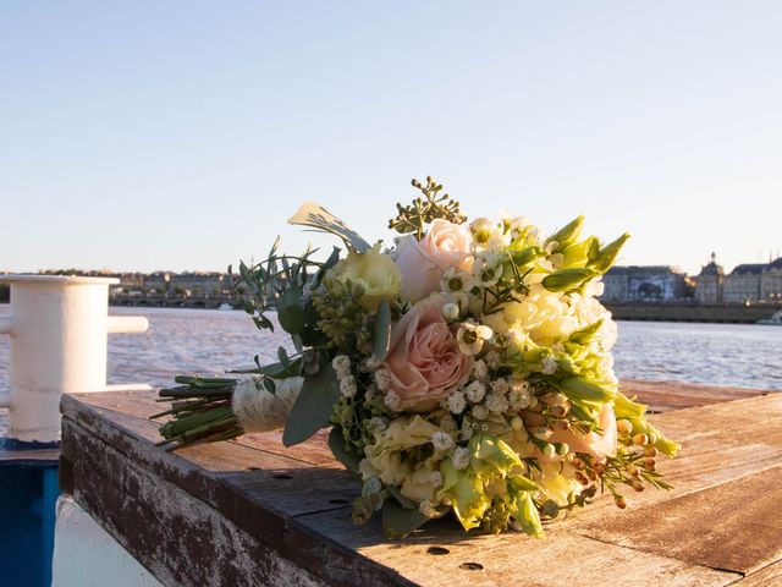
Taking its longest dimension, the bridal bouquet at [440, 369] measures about 330 mm.
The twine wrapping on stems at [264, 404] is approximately 42 mm in width.
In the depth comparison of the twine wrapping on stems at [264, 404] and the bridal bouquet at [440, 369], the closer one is the bridal bouquet.
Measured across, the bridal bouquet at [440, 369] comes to 208 mm.
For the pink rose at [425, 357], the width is 72 mm.
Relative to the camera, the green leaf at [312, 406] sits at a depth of 827 mm.
